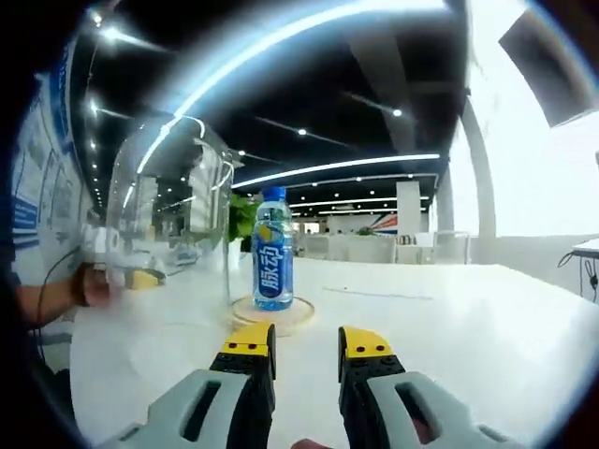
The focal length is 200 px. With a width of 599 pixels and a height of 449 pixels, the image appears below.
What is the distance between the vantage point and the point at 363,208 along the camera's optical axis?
5141mm

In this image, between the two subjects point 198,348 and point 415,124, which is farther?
point 415,124

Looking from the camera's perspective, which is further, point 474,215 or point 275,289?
point 474,215

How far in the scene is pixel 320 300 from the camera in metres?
0.42

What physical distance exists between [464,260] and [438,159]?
10.959 feet

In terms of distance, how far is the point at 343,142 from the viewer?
363.4 centimetres

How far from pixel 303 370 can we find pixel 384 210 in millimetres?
5391

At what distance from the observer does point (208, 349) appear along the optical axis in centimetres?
18.7

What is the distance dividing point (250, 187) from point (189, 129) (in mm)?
5318

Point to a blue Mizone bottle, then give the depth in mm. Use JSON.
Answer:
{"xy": [272, 249], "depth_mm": 307}

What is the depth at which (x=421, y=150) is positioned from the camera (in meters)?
3.59

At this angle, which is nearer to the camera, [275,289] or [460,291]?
[275,289]

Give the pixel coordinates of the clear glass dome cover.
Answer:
(168, 220)

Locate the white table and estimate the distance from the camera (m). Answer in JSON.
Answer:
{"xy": [440, 337], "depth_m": 0.205}

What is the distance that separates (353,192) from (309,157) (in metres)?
1.67

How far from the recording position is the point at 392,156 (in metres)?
3.86

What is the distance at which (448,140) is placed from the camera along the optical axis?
10.017ft

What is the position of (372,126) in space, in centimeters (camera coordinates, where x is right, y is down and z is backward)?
(117.0, -187.1, -308.8)

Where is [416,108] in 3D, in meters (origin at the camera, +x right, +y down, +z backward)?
(1.775, -1.999, -2.416)

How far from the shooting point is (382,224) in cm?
507.3
